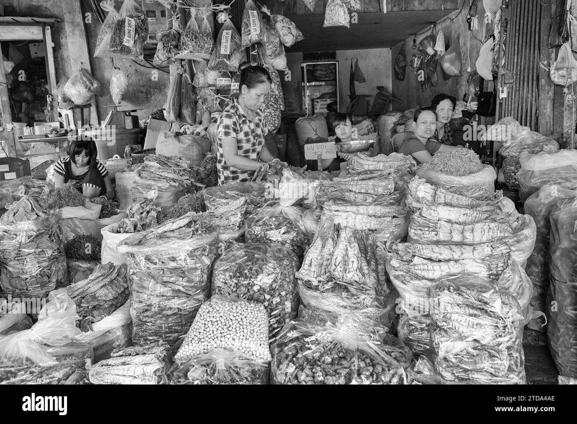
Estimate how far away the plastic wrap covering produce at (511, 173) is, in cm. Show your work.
Edge pixels: (514, 156), (512, 191)
Actual size ≈ 21.4 cm
Apparent size = sqrt((514 - 512)^2 + (191 - 156)^2) = 35 px
Focal length ≈ 460 px
Depth = focal length * actual size / apparent size = 460 * 21.4 / 35 = 281.3 cm
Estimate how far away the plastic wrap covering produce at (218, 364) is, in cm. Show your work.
Edge pixels: (169, 370), (269, 370)
Actual size ≈ 32.9 cm
Apparent size = 269 - 169 = 100 px
Depth = focal length * actual size / apparent size = 460 * 32.9 / 100 = 151.3 cm
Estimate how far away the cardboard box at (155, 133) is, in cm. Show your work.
Edge pixels: (159, 119), (153, 148)
Actual size ≈ 29.3 cm
Apparent size = sqrt((159 - 153)^2 + (148 - 119)^2) = 30 px
Depth = focal length * actual size / apparent size = 460 * 29.3 / 30 = 449.3 cm
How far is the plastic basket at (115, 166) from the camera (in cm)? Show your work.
Edge pixels: (108, 173), (131, 158)
Actual size ≈ 24.1 cm
Apparent size = sqrt((131 - 108)^2 + (173 - 158)^2) = 27 px
Depth = focal length * actual size / apparent size = 460 * 24.1 / 27 = 410.6 cm
